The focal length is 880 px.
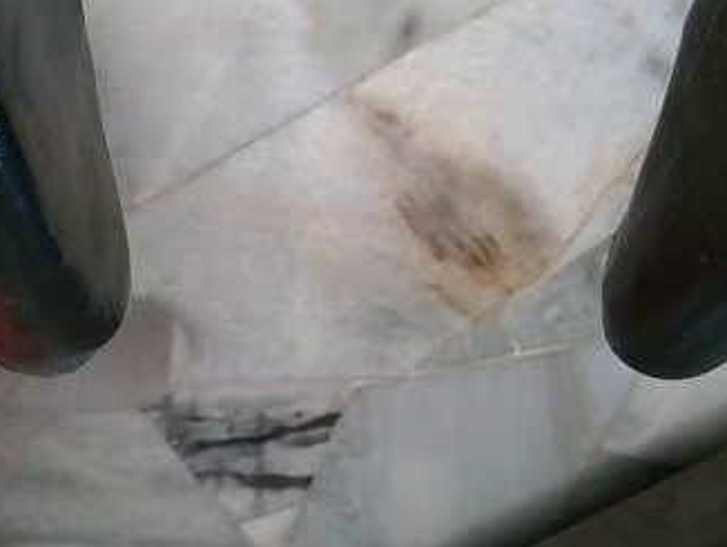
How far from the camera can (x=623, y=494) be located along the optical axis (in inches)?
38.70

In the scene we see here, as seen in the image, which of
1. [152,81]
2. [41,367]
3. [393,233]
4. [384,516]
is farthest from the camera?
[384,516]

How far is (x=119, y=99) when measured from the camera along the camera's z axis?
706mm

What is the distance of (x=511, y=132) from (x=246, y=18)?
0.812 ft

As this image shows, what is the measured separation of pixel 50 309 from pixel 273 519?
0.869 metres

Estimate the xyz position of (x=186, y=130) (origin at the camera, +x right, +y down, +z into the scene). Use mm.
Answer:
(-147, -116, 726)

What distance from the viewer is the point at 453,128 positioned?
30.48 inches

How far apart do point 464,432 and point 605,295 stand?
2.682ft

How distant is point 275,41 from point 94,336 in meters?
0.654

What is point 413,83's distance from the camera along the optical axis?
752mm

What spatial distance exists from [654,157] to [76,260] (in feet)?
0.199

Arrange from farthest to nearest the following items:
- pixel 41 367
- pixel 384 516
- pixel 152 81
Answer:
1. pixel 384 516
2. pixel 152 81
3. pixel 41 367

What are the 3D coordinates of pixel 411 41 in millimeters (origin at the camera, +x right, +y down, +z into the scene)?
(37, -187, 736)

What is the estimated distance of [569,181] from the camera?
81.6cm

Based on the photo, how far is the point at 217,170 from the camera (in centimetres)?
74.5

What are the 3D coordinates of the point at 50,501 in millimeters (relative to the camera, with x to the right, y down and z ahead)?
(-313, 227, 842)

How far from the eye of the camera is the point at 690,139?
8.6cm

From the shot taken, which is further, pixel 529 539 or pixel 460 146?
pixel 529 539

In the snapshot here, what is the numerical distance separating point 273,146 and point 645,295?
668mm

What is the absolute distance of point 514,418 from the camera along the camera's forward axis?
912 mm

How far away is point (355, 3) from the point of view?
2.349 ft

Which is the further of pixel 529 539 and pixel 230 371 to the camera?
pixel 529 539

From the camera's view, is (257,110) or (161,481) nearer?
(257,110)
